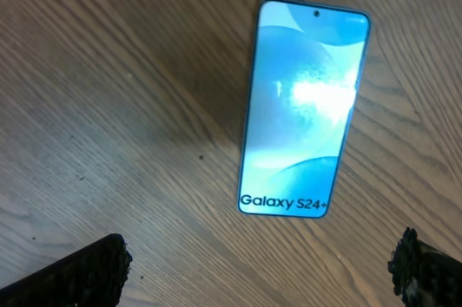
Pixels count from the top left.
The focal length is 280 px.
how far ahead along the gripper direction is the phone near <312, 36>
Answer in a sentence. Along the tool axis, the phone near <312, 36> sits beyond the tool tip by 126 mm.
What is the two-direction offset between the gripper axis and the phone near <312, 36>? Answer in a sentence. To center the phone near <312, 36> on the tool axis, the gripper moves 31 mm right and 59 mm up.
